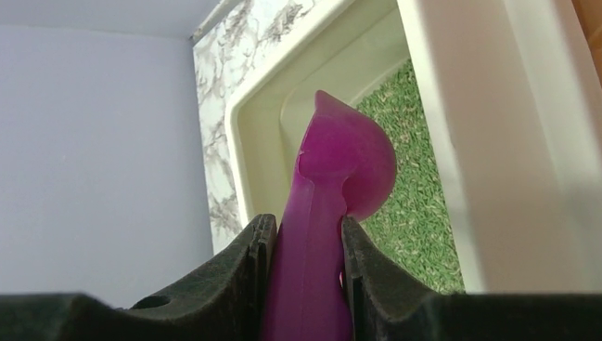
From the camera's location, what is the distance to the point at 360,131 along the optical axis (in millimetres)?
181

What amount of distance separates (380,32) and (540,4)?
0.134 meters

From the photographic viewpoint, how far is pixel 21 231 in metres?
0.756

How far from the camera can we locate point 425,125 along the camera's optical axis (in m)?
0.327

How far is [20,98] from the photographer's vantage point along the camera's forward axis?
2.507ft

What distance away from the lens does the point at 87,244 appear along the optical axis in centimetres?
80.9

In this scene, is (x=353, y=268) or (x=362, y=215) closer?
(x=353, y=268)

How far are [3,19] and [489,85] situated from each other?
857 millimetres

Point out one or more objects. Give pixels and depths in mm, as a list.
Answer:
- scoop (345, 162): 172 mm

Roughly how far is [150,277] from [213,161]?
0.938 ft

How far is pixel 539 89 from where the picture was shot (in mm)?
180

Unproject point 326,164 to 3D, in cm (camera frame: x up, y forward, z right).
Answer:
(0.2, 16.9, 1.1)

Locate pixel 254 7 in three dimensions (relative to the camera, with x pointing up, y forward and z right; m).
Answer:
(0.243, 0.607, -0.068)

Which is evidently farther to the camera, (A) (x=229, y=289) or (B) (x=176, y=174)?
(B) (x=176, y=174)

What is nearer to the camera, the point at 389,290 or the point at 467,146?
the point at 389,290

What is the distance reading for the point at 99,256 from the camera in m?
0.818

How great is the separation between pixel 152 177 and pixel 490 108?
31.82 inches

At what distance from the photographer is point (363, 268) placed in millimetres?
92
